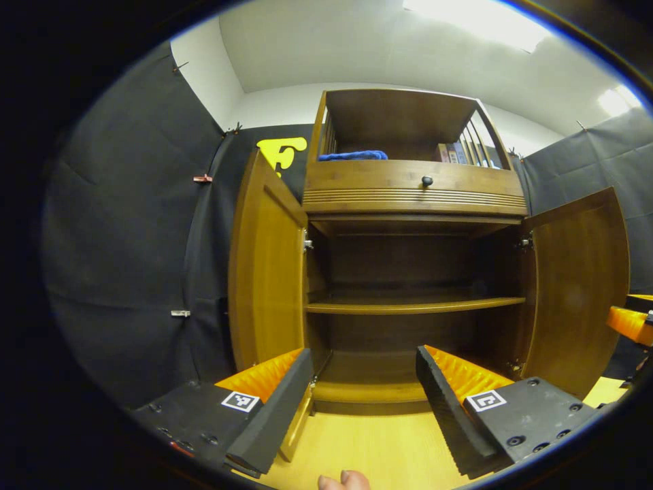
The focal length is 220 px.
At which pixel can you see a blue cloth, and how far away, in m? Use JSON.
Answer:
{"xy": [352, 154], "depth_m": 0.551}

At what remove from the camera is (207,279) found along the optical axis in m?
0.922

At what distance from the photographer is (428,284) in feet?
2.496

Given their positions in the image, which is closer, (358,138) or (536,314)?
(536,314)

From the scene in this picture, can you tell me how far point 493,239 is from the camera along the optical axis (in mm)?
542

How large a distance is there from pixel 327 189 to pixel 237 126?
1.125 metres

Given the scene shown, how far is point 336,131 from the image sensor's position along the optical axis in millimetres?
884

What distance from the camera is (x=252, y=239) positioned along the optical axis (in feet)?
0.719

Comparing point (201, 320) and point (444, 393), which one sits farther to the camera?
point (201, 320)

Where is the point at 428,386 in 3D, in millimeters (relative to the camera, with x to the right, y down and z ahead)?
(55, 95, 91)

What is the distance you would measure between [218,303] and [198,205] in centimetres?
55.0

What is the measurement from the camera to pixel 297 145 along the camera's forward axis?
1.076 m

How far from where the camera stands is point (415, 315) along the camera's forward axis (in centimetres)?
74.4

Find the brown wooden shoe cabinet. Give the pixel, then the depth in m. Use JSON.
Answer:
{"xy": [414, 197], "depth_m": 0.454}

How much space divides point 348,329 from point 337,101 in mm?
1021

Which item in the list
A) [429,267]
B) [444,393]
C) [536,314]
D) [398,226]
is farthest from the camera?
[429,267]

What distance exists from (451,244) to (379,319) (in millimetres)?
444

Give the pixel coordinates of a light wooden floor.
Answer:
[371,449]

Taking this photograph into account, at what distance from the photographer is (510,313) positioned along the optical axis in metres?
0.404

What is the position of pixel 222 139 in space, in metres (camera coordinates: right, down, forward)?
(-0.675, -0.731, 1.093)
